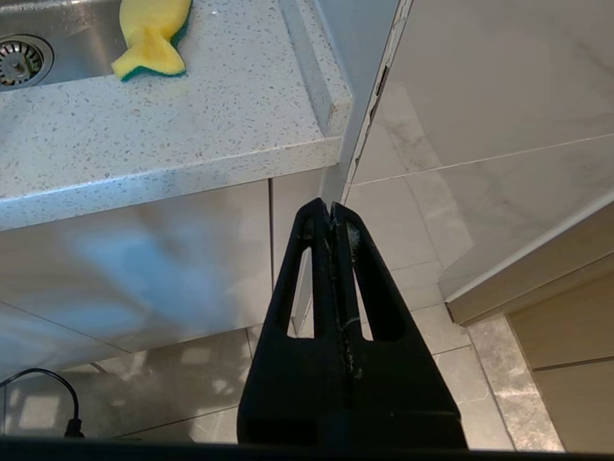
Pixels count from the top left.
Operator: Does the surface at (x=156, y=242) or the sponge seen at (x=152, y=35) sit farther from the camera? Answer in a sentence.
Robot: Of the surface at (x=156, y=242) and the sponge seen at (x=152, y=35), the camera is farther from the surface at (x=156, y=242).
